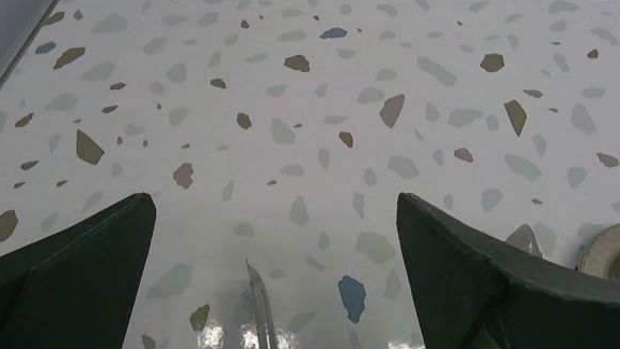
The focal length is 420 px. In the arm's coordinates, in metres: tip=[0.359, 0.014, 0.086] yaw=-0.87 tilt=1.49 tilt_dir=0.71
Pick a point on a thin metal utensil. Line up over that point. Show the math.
Thin metal utensil: pixel (261, 302)
Where the gripper would land: (294, 276)
Gap right in the picture: about -0.015 m
Gap up in the picture: about -0.012 m
Picture right, in the arm's axes = (cos(yaw), sin(yaw)) = (cos(-0.87), sin(-0.87)) = (0.645, -0.764)
Picture up, in the arm's axes = (-sin(yaw), cos(yaw)) = (0.764, 0.645)
Move = gap right * picture right + gap up * picture up = -0.015 * (0.645, -0.764) + (-0.012) * (0.764, 0.645) = (-0.019, 0.004) m
Target = tip + move = (0.359, 0.014) + (-0.019, 0.004) = (0.340, 0.018) m
Length of the move = sqrt((-0.019)^2 + 0.004^2) = 0.019 m
Lined up already (within 0.02 m)? 0.019 < 0.02, so yes
